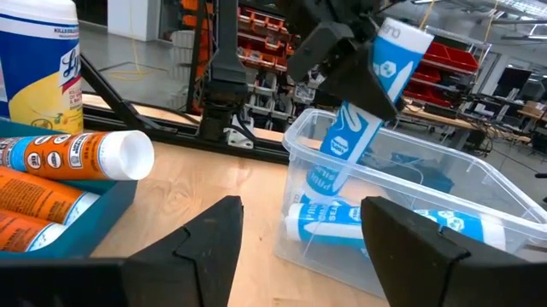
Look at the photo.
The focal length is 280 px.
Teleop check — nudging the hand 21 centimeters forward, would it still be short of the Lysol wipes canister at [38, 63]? Yes.
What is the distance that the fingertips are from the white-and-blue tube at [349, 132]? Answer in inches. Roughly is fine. 7 inches.
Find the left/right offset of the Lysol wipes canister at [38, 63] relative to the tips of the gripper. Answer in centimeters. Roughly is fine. Left 33 centimeters.
